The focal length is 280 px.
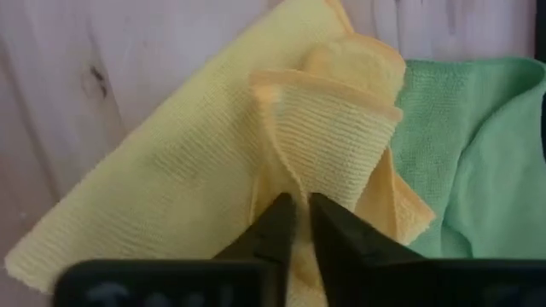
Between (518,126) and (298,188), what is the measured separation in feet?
0.66

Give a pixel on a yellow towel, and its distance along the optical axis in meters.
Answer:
(171, 170), 0.100 meters

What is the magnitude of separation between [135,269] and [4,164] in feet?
0.30

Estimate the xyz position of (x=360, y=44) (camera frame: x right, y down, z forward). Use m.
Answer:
(0.033, -0.043, 0.108)

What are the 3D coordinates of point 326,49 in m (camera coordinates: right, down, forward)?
(0.020, -0.041, 0.108)

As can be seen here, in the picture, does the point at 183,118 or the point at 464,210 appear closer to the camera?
the point at 183,118

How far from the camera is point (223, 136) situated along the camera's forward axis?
0.10 meters

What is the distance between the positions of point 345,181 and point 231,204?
0.144 ft

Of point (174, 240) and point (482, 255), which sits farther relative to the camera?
point (482, 255)

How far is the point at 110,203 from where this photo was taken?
0.09m

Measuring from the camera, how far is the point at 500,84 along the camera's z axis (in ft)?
0.64

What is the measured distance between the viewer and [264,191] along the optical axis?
107 mm

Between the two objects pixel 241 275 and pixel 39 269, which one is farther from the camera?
pixel 39 269

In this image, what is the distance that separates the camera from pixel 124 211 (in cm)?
9.4

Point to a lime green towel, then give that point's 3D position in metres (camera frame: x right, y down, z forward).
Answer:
(478, 146), at (0.139, -0.006, 0.188)

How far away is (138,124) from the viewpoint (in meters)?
0.11

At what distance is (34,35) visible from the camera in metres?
0.09

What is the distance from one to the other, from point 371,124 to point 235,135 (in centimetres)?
5.0

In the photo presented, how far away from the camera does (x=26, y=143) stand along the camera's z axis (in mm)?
94
